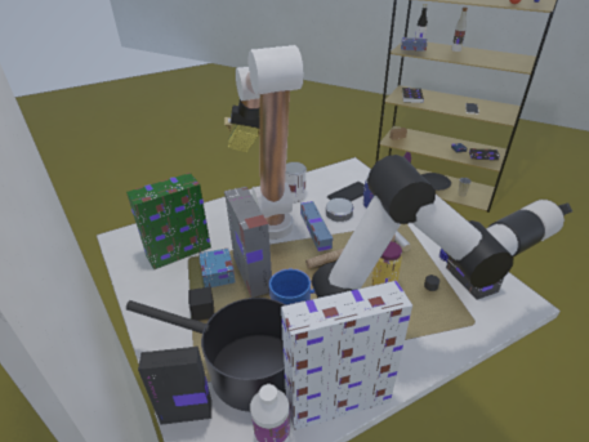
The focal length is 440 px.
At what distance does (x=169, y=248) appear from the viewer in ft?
3.845

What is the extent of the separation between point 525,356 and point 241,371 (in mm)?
1630

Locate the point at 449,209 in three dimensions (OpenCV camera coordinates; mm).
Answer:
(260, -20, 739)

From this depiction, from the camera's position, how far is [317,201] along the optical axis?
1.427 meters

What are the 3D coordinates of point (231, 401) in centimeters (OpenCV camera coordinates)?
(-12.2, 34.9, 84.5)

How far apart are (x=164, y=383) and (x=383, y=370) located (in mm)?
386

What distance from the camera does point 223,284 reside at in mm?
1129

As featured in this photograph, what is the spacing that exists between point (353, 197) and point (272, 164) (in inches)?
16.04

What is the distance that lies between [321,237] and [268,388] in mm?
541

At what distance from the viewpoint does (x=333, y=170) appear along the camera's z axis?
1579 mm

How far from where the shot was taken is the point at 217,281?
1.118 metres

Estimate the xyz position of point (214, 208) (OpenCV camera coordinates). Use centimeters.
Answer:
(-25.3, -4.1, 140.7)

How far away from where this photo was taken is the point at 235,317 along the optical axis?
953mm

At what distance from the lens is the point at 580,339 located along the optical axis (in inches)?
81.54

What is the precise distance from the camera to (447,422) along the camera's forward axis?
176.0cm

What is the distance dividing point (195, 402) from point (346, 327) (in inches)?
13.27

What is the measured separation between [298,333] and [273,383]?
0.680ft

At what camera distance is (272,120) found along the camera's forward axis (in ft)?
3.302
